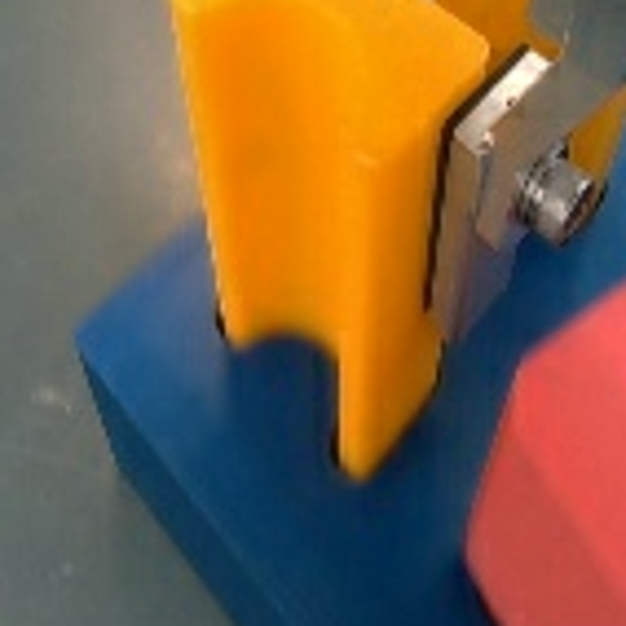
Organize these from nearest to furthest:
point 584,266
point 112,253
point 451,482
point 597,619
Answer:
1. point 597,619
2. point 451,482
3. point 584,266
4. point 112,253

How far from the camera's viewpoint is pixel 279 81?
0.126 m

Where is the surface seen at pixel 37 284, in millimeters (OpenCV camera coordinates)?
(-96, -7, 242)

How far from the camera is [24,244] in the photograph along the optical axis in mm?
251

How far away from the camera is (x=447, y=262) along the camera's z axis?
0.122 meters

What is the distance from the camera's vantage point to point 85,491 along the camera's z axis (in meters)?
0.207

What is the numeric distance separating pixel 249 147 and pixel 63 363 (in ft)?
0.398

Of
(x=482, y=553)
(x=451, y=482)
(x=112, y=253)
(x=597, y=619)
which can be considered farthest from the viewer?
(x=112, y=253)

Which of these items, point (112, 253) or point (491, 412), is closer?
point (491, 412)

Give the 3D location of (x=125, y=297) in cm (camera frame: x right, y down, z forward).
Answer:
(-4.7, -0.3, 17.6)

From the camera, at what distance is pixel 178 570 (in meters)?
0.196

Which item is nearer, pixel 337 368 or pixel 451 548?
pixel 451 548

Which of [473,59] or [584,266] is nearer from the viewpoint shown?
[473,59]

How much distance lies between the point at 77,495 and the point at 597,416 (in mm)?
156

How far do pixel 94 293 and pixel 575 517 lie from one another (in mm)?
186

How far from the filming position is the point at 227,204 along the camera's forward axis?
0.465 feet

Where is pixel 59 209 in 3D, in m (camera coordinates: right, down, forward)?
(-0.094, -0.029, 0.259)

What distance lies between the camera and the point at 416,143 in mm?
106

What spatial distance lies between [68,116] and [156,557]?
0.150 meters

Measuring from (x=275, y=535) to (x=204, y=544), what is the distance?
25mm

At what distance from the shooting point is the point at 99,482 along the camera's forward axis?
208 millimetres

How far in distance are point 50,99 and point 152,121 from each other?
0.044 metres

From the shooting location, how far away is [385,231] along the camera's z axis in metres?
0.111
